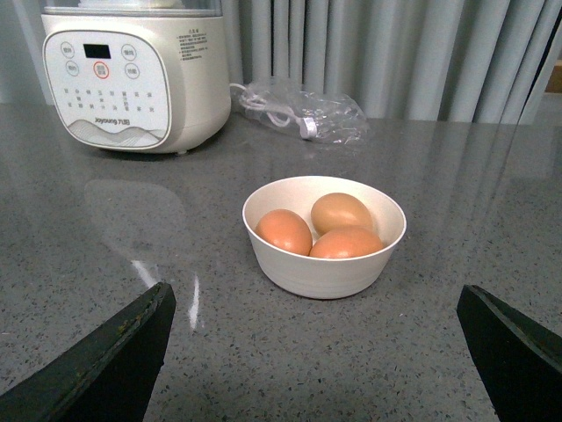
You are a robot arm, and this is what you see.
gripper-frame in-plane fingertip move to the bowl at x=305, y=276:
0.7cm to the right and 7.8cm down
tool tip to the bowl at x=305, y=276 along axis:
10.1cm
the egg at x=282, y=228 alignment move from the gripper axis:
0.8cm to the left and 6.3cm down
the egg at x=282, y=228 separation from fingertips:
15.0cm
